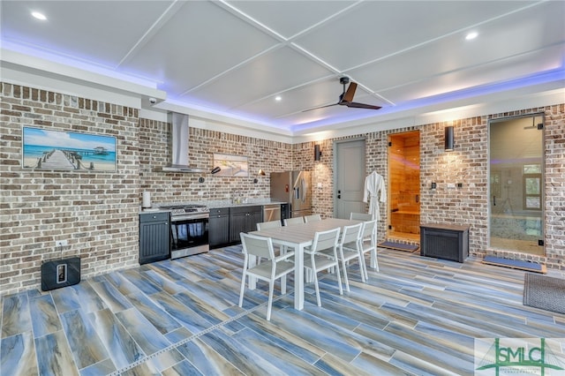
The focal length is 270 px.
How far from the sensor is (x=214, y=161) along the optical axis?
623 centimetres

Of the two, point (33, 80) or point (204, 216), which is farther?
point (204, 216)

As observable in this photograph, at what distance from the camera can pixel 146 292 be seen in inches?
132

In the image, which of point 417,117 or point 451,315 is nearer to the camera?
point 451,315

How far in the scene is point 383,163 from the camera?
242 inches

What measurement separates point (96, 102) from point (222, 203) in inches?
126

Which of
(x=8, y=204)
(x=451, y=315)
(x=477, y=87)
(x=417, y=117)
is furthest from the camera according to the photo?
(x=417, y=117)

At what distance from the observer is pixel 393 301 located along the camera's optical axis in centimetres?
310

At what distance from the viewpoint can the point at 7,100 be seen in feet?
10.8

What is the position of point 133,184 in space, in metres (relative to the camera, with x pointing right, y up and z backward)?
(-2.41, 0.05, -4.34)

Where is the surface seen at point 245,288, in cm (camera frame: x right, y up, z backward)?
(-48, -132, -353)

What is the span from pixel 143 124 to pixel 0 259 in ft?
9.46

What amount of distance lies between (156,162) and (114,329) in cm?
345

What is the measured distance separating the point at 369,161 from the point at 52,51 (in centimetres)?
585

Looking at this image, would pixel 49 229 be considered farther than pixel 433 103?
No

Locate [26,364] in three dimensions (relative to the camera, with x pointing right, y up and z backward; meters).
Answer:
(-1.95, -1.34, -2.05)

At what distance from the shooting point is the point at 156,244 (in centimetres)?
464

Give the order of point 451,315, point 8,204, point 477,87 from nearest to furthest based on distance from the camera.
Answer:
point 451,315 < point 8,204 < point 477,87

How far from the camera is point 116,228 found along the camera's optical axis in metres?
4.17

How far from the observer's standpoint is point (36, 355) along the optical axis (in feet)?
7.05

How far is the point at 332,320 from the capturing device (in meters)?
2.69

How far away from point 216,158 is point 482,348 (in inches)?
218

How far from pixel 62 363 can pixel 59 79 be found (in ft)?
11.1
